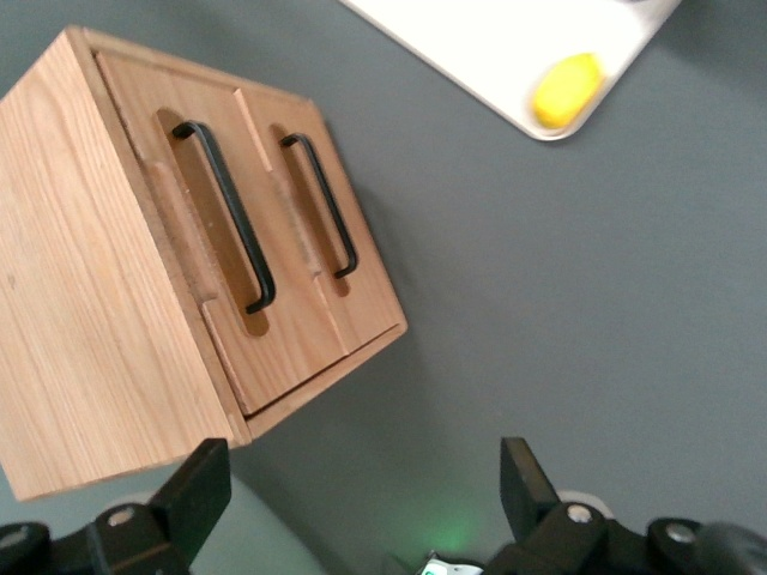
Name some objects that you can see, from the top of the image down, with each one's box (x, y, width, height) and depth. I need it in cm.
white tray: [339, 0, 342, 140]; 52.4 cm
wooden cabinet: [0, 29, 406, 469]; 34.9 cm
yellow lemon: [532, 53, 72, 76]; 47.1 cm

